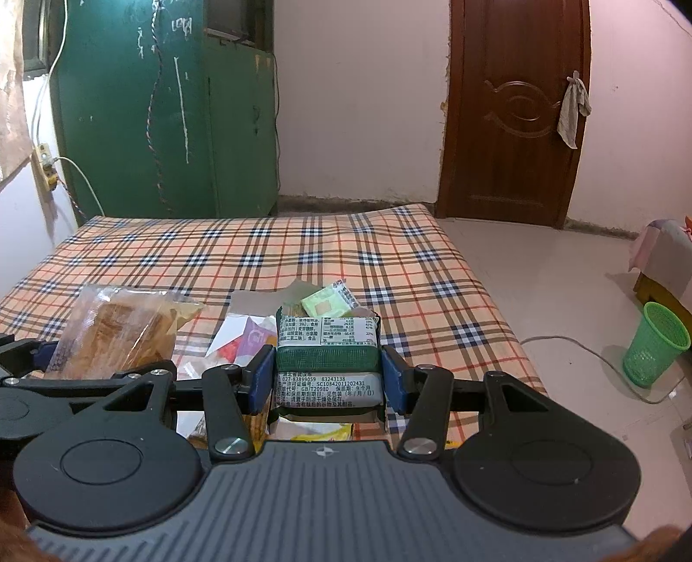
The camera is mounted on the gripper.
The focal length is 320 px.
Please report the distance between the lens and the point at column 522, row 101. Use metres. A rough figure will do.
1.3 meters.
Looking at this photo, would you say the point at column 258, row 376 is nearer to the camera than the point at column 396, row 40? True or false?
True.
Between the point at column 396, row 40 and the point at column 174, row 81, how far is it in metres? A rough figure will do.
1.1 meters.
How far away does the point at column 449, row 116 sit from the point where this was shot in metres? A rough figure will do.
1.4 meters.
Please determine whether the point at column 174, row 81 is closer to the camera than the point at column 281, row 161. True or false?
True.
